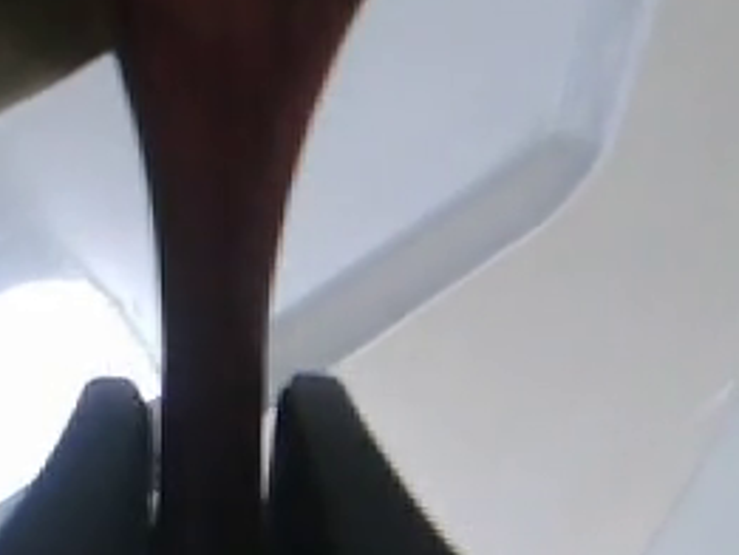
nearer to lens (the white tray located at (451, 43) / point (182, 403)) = Point (182, 403).
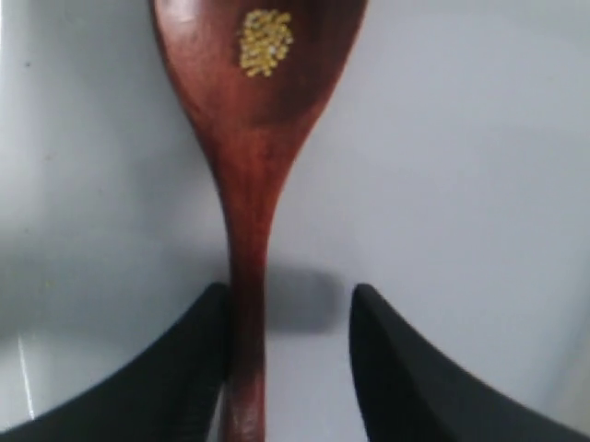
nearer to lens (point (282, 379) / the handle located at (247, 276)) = The handle located at (247, 276).
